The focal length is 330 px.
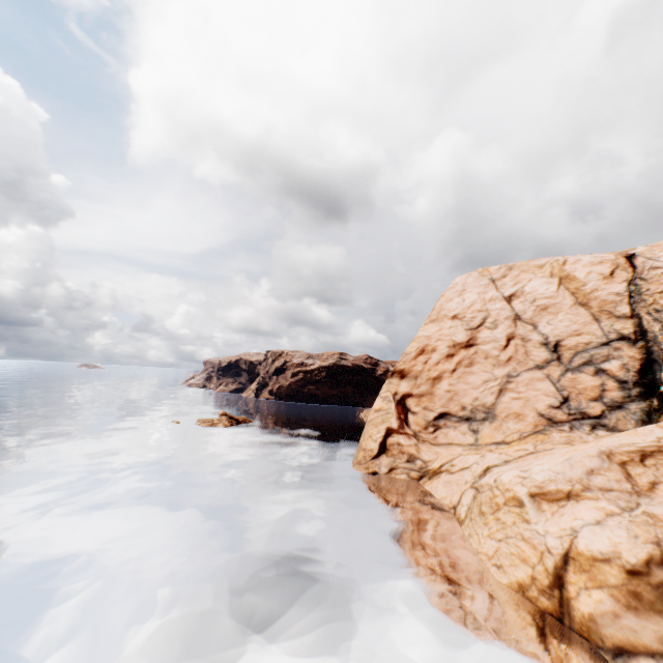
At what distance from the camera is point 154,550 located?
18.2 metres

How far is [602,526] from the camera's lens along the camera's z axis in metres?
15.5

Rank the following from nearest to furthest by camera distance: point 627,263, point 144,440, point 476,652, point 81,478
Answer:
1. point 476,652
2. point 81,478
3. point 627,263
4. point 144,440

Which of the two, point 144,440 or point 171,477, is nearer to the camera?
point 171,477

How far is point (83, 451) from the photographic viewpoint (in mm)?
35875

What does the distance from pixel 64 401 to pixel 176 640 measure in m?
78.5

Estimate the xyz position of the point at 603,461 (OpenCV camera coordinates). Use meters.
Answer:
(15.24, 7.29, 18.58)

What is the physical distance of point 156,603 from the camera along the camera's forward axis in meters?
14.2

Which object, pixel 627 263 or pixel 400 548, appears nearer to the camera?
pixel 400 548

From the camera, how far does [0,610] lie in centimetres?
1333

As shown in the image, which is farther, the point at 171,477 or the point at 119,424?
the point at 119,424

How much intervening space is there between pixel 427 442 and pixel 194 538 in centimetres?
2712

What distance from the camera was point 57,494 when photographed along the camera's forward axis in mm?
24516

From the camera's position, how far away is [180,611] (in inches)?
545

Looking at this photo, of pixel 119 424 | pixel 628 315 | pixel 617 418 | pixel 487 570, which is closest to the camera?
pixel 487 570

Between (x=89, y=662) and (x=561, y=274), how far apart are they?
1999 inches

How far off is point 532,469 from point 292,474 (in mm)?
20805

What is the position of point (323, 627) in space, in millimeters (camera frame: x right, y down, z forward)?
(-316, 12038, 13492)

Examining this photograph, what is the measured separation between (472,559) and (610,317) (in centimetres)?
3033

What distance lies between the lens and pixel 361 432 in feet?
186

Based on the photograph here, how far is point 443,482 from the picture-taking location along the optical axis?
29.7m

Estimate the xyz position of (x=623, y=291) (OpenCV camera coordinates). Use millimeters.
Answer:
(30707, -4200, 34906)

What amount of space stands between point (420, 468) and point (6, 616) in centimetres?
3005
